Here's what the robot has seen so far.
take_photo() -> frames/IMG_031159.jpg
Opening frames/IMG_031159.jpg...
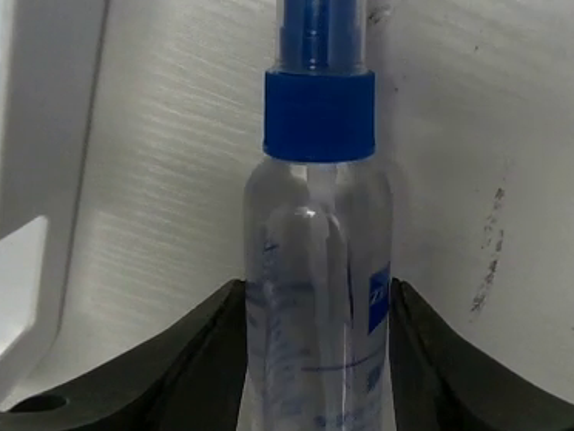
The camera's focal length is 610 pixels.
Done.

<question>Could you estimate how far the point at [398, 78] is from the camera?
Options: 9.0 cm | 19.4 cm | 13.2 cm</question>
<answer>13.2 cm</answer>
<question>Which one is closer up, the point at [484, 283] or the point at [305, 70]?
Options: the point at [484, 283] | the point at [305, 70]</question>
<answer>the point at [305, 70]</answer>
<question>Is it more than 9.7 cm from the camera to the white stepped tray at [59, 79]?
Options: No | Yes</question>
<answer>Yes</answer>
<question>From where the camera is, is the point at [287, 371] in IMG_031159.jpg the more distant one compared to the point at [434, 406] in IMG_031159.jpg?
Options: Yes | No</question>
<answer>Yes</answer>
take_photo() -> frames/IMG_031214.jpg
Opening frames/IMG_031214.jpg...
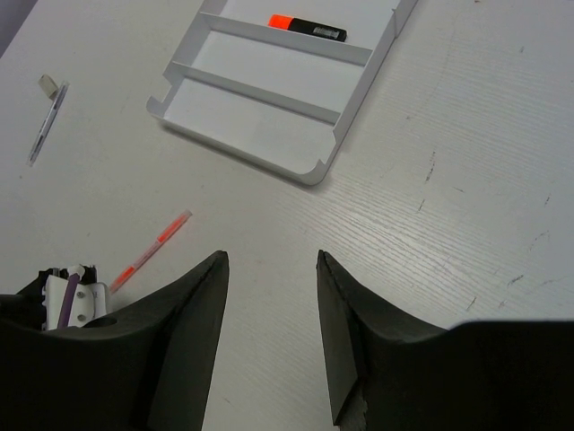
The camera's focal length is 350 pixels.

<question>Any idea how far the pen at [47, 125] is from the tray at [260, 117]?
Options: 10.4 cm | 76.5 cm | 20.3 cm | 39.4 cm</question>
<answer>39.4 cm</answer>
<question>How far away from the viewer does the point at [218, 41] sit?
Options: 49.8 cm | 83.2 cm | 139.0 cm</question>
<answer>49.8 cm</answer>
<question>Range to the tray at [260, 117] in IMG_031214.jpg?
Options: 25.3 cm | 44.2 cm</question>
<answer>44.2 cm</answer>
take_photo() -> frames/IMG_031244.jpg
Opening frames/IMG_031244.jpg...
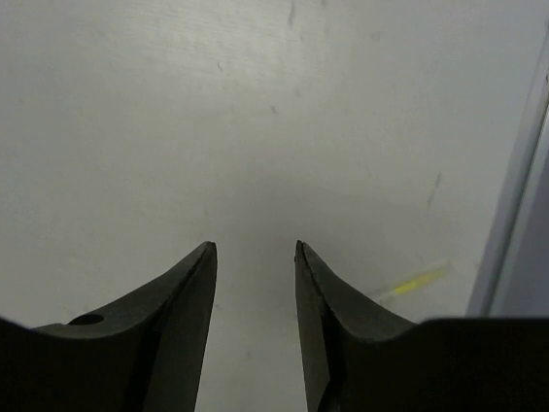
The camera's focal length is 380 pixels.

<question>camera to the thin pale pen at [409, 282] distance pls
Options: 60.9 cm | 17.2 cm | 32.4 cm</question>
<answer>32.4 cm</answer>
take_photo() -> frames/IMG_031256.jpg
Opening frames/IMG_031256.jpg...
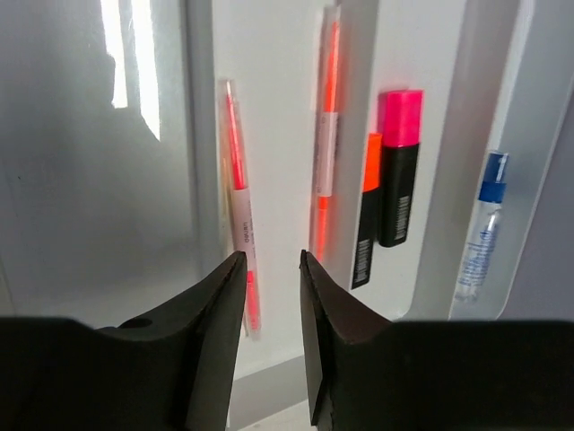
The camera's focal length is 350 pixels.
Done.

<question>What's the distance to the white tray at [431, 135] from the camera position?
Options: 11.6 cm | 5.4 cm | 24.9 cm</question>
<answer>24.9 cm</answer>
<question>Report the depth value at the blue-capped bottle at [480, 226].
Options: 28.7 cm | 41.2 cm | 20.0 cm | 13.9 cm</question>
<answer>28.7 cm</answer>
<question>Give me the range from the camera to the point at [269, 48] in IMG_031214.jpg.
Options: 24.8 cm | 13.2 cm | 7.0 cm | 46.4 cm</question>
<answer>46.4 cm</answer>
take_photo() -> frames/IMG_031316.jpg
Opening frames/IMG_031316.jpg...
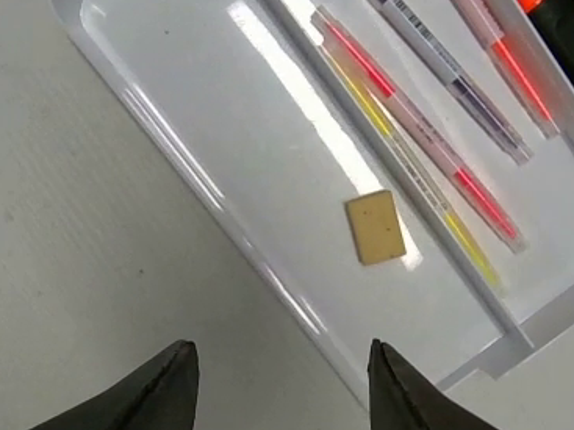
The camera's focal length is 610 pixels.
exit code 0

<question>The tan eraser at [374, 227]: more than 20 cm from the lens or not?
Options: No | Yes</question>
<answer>Yes</answer>
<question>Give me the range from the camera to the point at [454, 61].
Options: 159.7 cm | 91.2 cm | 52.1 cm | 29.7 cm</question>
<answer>29.7 cm</answer>
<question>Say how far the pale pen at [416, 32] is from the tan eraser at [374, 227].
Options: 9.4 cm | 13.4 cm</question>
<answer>9.4 cm</answer>
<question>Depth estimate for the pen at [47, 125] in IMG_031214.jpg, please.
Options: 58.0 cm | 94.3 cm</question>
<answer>58.0 cm</answer>
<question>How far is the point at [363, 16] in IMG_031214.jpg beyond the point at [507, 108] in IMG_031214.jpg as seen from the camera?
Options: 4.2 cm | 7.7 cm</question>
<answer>7.7 cm</answer>
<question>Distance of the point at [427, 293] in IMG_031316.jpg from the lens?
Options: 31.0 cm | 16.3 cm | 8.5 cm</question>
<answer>31.0 cm</answer>
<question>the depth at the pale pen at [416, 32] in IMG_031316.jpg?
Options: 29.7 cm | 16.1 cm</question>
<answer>29.7 cm</answer>
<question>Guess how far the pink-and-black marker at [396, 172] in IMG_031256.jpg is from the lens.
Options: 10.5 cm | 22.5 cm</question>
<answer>22.5 cm</answer>
